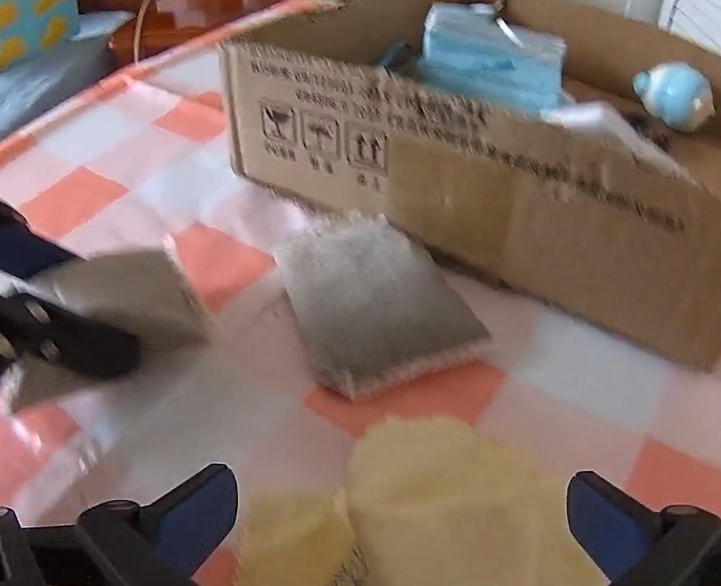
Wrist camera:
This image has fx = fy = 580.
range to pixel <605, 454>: 7.2 inches
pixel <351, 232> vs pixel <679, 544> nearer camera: pixel <679, 544>
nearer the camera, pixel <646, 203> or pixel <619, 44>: pixel <646, 203>
